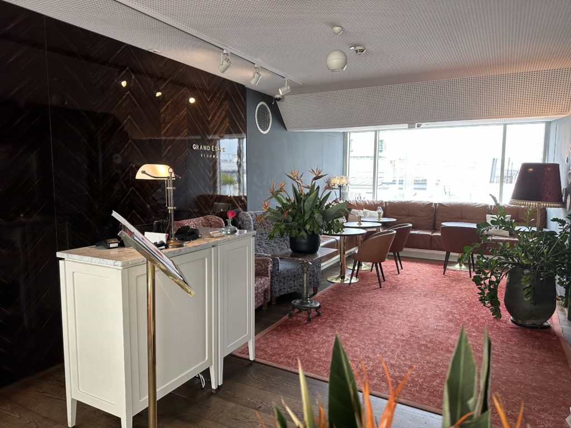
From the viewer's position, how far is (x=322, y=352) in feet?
10.9

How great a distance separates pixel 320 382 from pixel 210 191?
2.88 metres

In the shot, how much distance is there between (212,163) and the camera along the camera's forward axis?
16.5 feet

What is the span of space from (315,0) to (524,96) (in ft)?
11.2

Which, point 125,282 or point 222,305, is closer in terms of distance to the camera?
point 125,282

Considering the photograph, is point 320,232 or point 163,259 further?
point 320,232

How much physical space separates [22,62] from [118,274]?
6.57 feet

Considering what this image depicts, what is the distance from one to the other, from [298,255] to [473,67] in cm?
314

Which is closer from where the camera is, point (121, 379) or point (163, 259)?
point (163, 259)

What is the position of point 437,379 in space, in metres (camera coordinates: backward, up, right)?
(-2.90, -1.21, 1.11)

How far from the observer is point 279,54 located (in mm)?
4215

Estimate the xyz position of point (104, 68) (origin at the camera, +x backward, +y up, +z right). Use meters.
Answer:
(-3.59, 1.31, -1.63)

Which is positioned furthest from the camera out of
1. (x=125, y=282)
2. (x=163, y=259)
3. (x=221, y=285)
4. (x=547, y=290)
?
(x=547, y=290)

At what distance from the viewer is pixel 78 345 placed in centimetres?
225

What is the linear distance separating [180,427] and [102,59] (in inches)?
122

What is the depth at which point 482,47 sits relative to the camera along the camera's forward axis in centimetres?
391

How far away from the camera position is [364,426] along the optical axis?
0.59 meters

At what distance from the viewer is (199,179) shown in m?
4.85

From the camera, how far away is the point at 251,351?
3172 mm

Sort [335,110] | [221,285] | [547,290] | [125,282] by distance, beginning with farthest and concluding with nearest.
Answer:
[335,110], [547,290], [221,285], [125,282]

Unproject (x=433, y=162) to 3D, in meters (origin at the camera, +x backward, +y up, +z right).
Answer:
(-8.17, 1.06, 3.03)

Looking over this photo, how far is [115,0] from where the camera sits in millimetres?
2867

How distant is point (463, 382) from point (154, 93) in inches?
165
